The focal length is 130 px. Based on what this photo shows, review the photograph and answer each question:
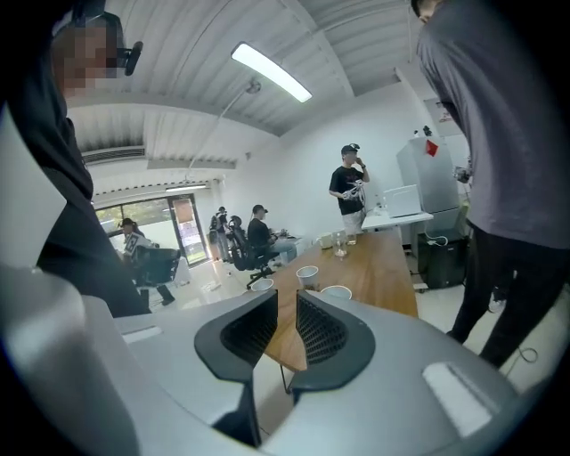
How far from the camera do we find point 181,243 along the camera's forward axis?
4010 mm

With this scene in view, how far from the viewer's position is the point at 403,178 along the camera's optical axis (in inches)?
58.34

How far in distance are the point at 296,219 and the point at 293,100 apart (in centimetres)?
229.4

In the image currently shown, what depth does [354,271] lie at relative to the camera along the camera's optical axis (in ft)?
1.618

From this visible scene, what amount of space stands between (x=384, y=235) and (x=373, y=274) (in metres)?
0.487

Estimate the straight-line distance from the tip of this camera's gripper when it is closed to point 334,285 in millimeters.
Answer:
413

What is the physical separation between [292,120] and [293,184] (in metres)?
1.374

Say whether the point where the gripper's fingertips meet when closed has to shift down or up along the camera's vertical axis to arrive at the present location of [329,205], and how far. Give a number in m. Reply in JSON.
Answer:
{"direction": "up", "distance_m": 0.411}

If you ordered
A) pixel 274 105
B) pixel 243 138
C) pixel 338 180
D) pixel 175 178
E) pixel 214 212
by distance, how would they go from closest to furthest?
pixel 338 180, pixel 274 105, pixel 243 138, pixel 175 178, pixel 214 212

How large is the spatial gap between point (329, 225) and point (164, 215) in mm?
5102

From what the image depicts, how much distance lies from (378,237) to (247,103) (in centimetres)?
258.8

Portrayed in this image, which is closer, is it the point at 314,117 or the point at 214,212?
the point at 314,117

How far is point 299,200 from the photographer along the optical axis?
2.719m

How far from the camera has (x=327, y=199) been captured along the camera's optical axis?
236.7 centimetres

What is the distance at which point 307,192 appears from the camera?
8.466 ft

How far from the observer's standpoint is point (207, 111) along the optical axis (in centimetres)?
143.9

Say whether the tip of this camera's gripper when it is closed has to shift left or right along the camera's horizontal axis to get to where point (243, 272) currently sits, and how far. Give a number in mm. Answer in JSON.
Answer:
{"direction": "left", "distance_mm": 928}

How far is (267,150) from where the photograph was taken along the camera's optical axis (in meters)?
2.982

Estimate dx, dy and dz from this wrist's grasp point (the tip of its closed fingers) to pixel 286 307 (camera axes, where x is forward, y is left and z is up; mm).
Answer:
(282, -6, -210)

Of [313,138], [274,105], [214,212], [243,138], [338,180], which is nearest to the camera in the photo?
[338,180]

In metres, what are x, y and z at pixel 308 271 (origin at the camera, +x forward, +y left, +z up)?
(0.450, -0.077, -0.161)

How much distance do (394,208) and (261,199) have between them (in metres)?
2.911

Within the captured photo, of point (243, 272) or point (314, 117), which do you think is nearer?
point (314, 117)

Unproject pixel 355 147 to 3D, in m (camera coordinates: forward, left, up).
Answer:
(1.423, -0.856, 0.959)

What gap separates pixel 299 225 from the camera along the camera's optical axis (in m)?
2.825

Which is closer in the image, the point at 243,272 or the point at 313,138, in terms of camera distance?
the point at 313,138

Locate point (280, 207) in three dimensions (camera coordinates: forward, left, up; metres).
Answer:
(3.038, 0.125, 0.408)
